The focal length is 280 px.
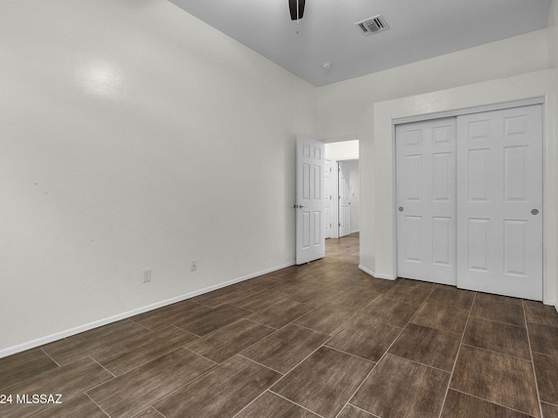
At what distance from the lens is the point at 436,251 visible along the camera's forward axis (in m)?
3.61

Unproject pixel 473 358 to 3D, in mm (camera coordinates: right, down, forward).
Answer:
(1344, 1035, 1914)

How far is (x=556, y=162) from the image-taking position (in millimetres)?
2738

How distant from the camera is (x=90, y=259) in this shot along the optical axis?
2.53 m

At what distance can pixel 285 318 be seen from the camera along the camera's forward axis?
8.72ft

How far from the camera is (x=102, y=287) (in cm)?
260

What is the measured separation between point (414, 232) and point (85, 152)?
378cm

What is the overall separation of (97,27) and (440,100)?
145 inches

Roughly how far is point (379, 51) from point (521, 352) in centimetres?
380

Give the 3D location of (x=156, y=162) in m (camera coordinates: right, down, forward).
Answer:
(-1.25, -0.48, 2.98)

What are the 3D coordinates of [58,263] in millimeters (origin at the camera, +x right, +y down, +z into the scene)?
(-1775, 438, 2366)

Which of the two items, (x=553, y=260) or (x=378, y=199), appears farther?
(x=378, y=199)

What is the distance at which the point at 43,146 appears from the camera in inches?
90.5

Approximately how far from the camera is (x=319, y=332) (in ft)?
7.75

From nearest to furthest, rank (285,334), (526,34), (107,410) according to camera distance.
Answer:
(107,410) → (285,334) → (526,34)

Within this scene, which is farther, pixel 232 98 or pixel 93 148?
pixel 232 98

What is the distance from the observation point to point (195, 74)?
131 inches

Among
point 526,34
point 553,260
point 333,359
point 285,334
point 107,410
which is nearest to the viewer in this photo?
point 107,410

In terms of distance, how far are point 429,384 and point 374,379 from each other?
0.32m

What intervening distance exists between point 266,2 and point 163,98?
1.47 meters

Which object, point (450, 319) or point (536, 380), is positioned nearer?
point (536, 380)

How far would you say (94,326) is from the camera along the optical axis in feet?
8.36

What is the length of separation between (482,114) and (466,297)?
2.11 meters
